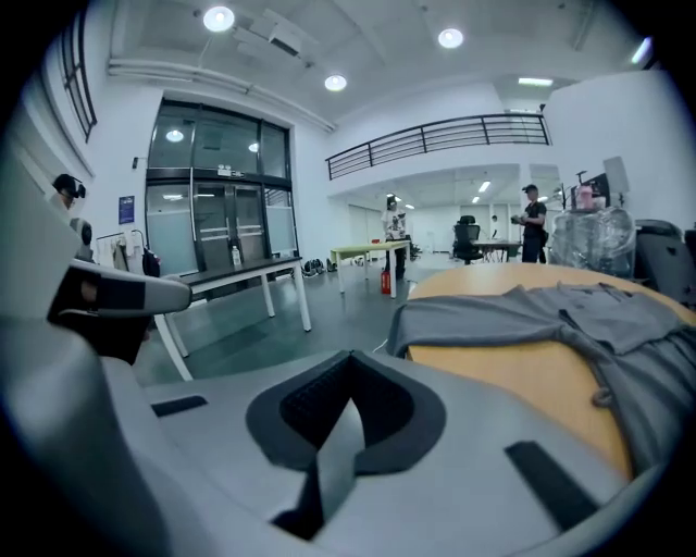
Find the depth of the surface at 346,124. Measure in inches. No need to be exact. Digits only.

168

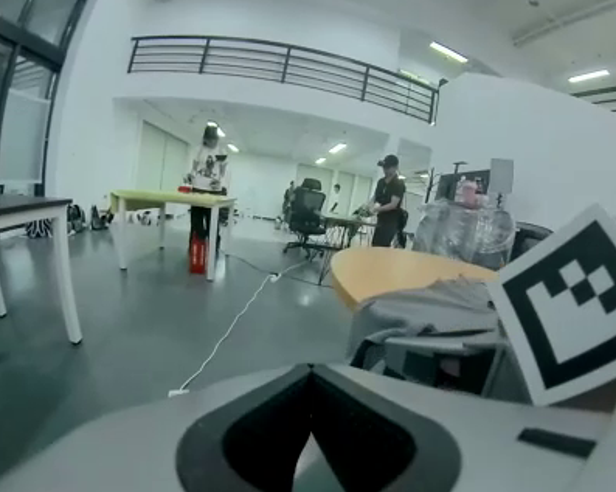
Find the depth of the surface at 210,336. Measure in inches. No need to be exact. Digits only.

52

